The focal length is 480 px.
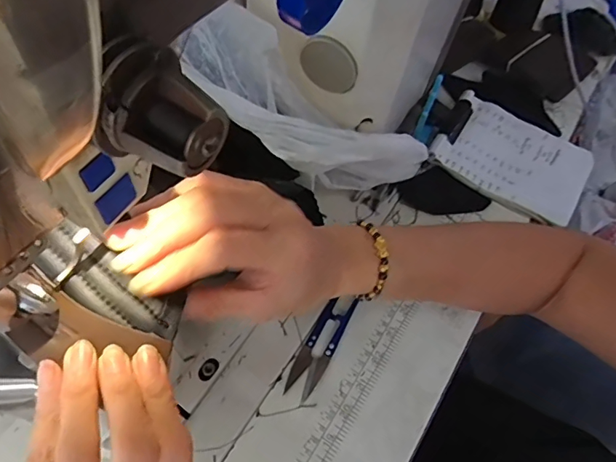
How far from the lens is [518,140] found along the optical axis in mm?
494

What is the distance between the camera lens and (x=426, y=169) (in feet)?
1.605

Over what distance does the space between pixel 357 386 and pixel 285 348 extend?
0.213 ft

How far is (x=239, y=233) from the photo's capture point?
0.217 metres

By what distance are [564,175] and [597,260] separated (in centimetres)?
14.7

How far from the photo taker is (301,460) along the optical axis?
0.353m

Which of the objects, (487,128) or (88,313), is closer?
(88,313)

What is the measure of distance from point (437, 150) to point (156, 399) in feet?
1.263

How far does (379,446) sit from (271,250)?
0.692ft

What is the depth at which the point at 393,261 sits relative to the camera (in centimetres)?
30.3

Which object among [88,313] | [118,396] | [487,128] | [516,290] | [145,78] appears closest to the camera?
[145,78]

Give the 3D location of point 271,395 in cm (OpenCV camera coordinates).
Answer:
(-2.9, 12.9, 37.7)

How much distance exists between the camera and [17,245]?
0.154 meters

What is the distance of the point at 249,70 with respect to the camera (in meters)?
0.367

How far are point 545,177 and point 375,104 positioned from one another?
0.646 ft

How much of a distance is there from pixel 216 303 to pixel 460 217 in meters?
0.298

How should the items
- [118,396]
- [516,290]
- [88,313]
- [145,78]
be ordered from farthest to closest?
[516,290] > [88,313] > [118,396] > [145,78]

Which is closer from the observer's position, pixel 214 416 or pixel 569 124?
pixel 214 416

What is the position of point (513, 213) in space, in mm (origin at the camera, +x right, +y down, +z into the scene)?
(193, -16, 459)

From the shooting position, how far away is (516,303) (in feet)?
1.184

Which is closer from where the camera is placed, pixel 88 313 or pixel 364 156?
pixel 88 313

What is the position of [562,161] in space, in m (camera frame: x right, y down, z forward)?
(0.249, -0.068, 0.480)

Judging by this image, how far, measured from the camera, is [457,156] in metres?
0.479
